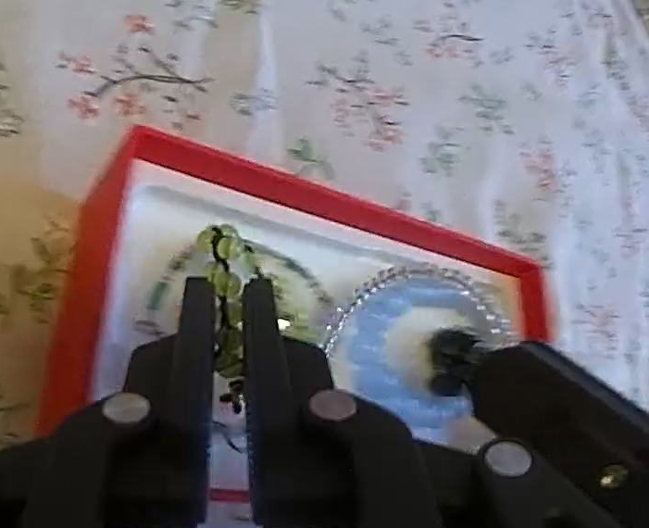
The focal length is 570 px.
Does pixel (x=397, y=81) or pixel (x=518, y=352) sit farther from the camera?
Pixel (x=397, y=81).
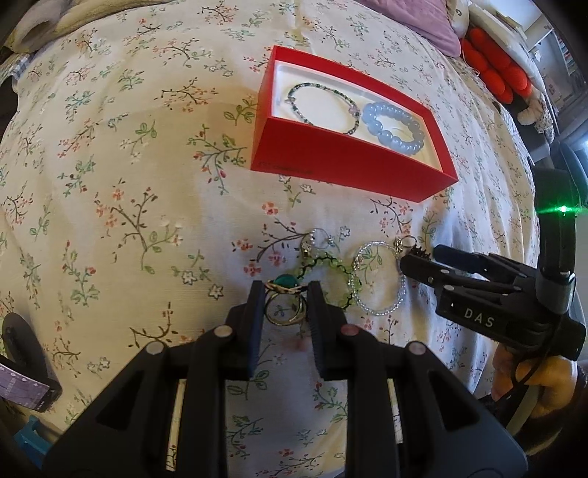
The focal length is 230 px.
Does pixel (x=188, y=295) or pixel (x=330, y=277) sit farther from the camera?
Pixel (x=330, y=277).
